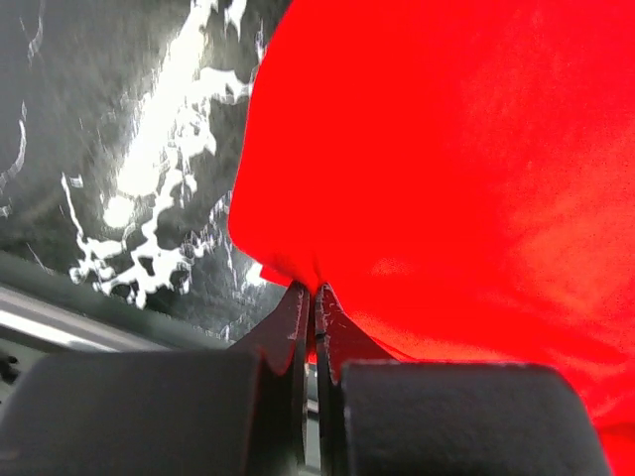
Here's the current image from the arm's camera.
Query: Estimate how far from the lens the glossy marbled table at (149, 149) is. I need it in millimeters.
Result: Around 215 mm.
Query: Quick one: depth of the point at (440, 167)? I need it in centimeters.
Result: Around 21.4 cm.
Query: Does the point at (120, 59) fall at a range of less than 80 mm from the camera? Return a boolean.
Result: False
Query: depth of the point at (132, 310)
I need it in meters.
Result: Around 0.255 m.
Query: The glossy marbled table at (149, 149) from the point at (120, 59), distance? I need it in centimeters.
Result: Around 4.6 cm.
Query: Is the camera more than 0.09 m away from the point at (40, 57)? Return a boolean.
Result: True
